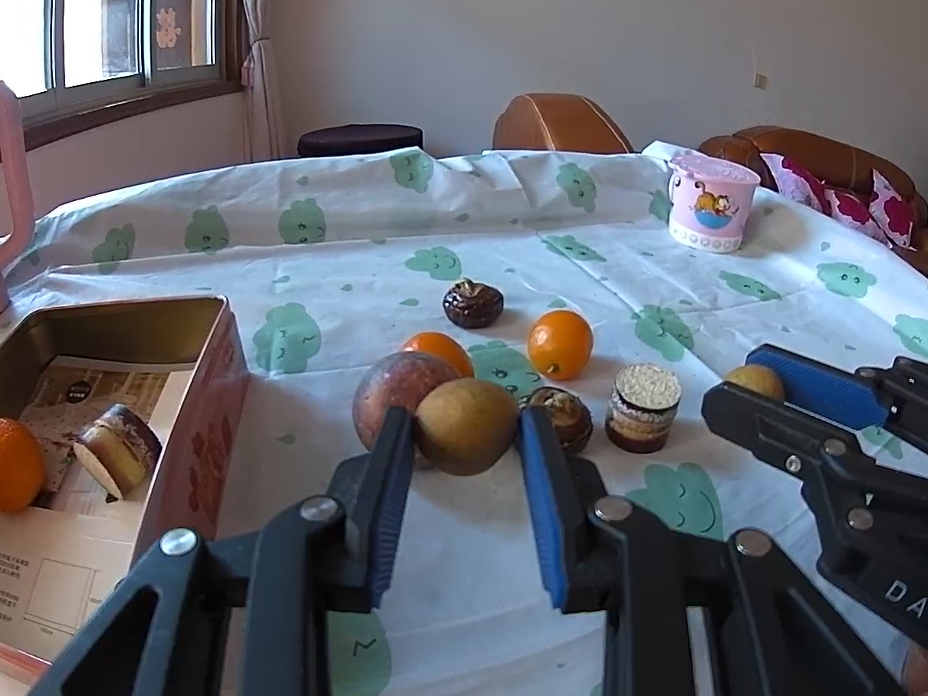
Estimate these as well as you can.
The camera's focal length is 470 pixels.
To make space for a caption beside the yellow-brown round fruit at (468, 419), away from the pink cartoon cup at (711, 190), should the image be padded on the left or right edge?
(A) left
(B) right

A

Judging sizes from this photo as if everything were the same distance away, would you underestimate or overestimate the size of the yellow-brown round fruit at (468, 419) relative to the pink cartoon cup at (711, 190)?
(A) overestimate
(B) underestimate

A

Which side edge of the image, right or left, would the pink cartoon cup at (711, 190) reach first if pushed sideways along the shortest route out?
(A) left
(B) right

B

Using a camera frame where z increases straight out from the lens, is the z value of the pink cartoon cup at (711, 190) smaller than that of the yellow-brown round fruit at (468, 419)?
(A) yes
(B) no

B

